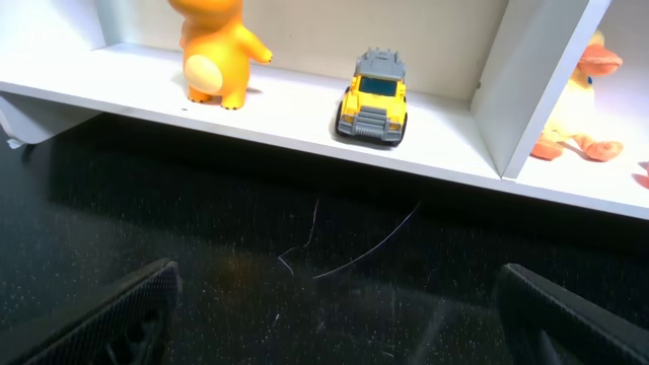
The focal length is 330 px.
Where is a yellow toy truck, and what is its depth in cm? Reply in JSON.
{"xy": [372, 110], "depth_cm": 28.1}
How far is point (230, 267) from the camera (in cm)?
29.3
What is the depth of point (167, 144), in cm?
45.0
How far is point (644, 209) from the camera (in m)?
0.274
